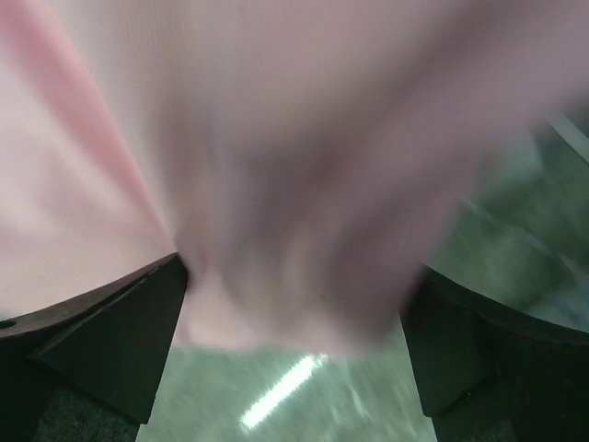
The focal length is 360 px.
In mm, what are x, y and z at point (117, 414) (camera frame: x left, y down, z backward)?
(49, 52, -95)

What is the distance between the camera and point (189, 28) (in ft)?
0.444

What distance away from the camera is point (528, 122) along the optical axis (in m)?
0.168

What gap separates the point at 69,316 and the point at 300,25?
121 mm

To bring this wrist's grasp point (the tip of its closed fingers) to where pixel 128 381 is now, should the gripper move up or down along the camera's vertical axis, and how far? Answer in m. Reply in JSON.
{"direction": "down", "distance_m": 0.027}

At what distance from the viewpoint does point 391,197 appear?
0.494ft

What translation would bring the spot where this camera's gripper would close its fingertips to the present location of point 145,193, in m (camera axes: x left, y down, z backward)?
(0.061, -0.029, -0.004)

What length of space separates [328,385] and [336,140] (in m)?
0.149

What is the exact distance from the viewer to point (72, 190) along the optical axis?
0.518 feet

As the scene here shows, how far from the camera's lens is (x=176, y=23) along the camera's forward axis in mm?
134

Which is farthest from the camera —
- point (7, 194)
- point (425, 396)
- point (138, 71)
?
point (7, 194)

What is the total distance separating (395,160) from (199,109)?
0.082 meters

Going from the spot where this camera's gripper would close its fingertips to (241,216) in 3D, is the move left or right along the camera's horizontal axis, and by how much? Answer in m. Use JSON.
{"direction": "left", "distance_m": 0.020}

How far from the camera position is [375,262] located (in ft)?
0.501

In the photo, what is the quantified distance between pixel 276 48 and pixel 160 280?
0.095 metres

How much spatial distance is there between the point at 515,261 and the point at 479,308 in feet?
0.406

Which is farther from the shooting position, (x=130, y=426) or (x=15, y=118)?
(x=15, y=118)

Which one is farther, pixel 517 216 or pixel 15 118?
pixel 517 216

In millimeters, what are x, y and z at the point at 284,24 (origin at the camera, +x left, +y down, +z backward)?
(6, -73, -135)

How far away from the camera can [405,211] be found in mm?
154

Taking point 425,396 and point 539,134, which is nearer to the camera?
point 425,396

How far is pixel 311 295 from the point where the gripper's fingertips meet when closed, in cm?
1.8

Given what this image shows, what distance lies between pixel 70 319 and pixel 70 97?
0.104 metres

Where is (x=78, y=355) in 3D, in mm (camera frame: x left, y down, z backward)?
(49, 30, -79)

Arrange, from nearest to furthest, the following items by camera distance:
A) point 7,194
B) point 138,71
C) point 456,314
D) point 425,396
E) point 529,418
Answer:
point 529,418 → point 456,314 → point 425,396 → point 138,71 → point 7,194

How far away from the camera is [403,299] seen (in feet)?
0.446

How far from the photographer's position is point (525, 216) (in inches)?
7.31
